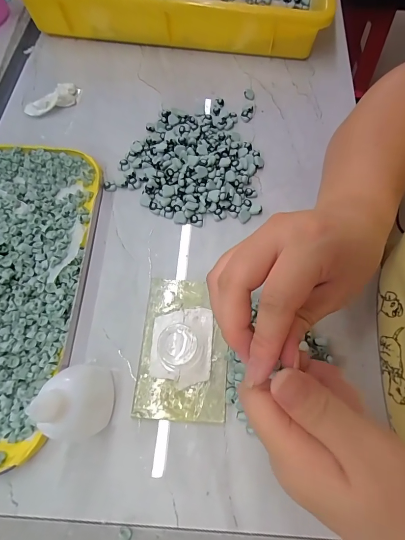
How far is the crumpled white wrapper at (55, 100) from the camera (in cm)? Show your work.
Endpoints: (24, 108), (81, 90)
Actual size ≈ 6.7 cm
Size in the image = √((81 - 24)² + (108 - 90)²) = 60 px
Focal length ≈ 320 px
Depth = focal length · actual size / size in the image = 320 · 6.7 / 60 = 35.7 cm
